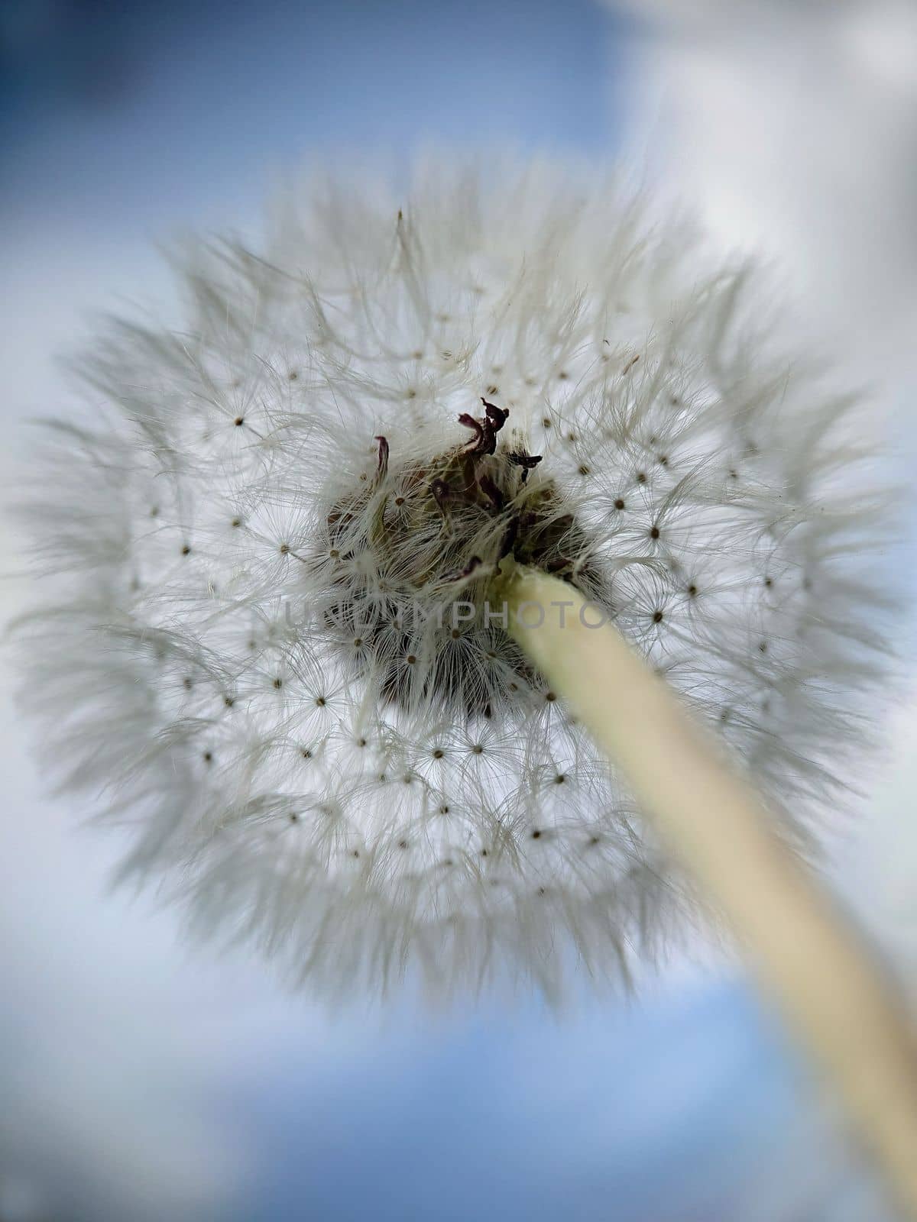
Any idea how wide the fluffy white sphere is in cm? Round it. 4 centimeters.
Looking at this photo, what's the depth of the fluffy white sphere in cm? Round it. 7 centimeters.
